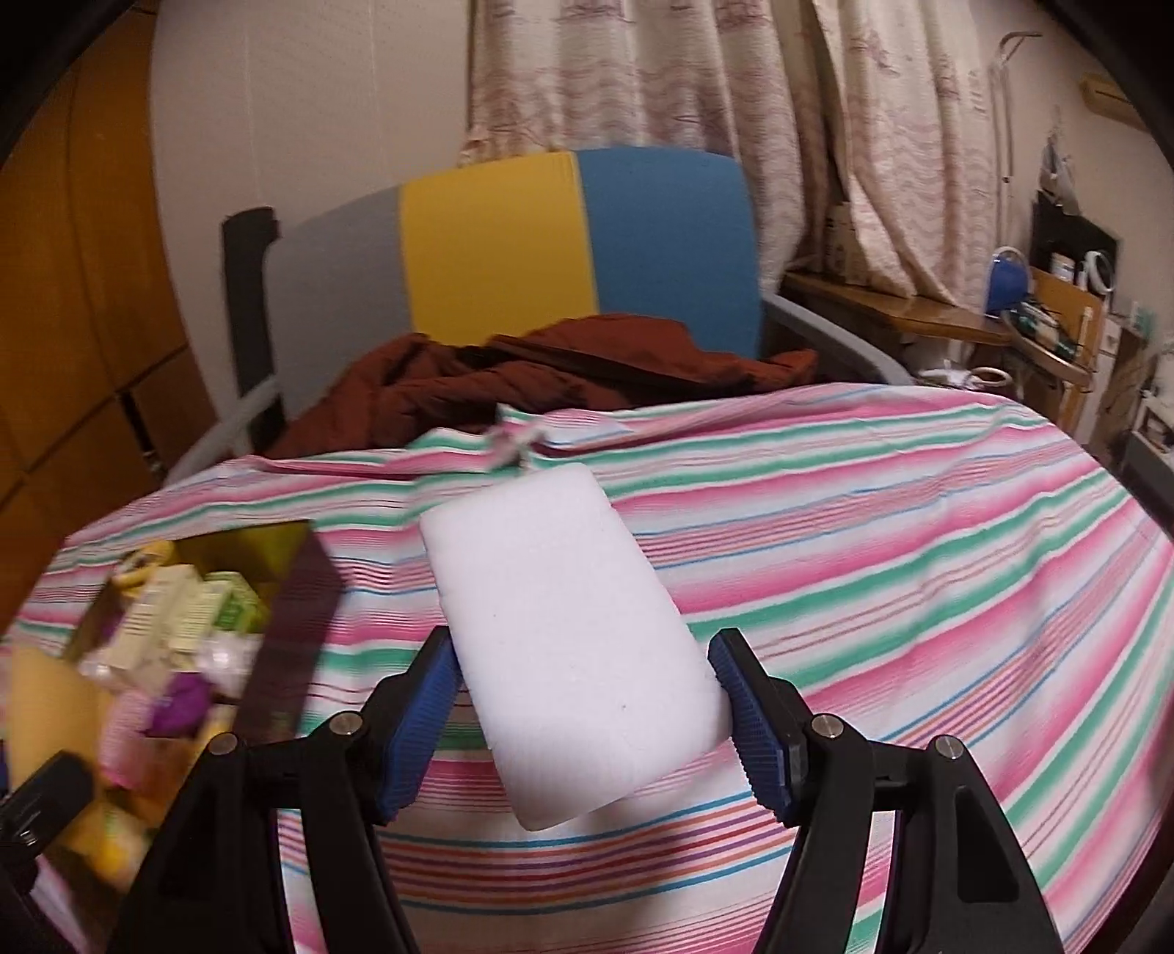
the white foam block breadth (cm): 6
